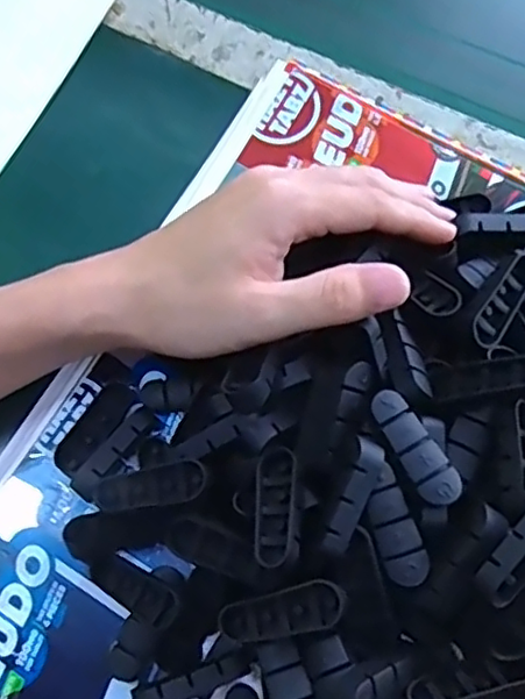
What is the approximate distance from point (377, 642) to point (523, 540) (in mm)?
66

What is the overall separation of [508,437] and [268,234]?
0.404 ft

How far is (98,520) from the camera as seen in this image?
294 mm

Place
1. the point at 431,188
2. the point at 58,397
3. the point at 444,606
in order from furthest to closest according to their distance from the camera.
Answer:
the point at 431,188
the point at 58,397
the point at 444,606

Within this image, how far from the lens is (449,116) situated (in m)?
0.39

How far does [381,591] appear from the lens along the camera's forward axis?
26.1 centimetres

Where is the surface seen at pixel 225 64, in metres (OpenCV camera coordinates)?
(-0.022, -0.160, 0.398)

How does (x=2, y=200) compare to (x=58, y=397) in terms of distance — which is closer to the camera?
(x=58, y=397)

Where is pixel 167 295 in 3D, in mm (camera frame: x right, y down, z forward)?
(-39, -21, 278)

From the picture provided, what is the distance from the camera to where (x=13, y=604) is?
11.48 inches

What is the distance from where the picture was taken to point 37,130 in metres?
0.38

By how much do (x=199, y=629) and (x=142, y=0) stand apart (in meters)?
0.34

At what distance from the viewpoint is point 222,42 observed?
403mm

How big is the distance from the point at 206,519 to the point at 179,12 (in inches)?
11.59

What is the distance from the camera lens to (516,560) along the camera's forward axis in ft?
0.81

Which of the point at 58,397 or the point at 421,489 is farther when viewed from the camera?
the point at 58,397

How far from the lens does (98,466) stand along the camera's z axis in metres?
0.30

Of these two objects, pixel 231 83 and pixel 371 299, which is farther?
pixel 231 83

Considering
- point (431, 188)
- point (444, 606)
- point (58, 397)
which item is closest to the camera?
point (444, 606)

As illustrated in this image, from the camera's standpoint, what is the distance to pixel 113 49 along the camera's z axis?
0.40m

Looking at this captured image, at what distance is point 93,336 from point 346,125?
0.18 metres

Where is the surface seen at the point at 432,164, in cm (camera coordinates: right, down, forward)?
(8.5, -9.3, 36.2)

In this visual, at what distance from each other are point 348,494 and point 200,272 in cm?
10.3
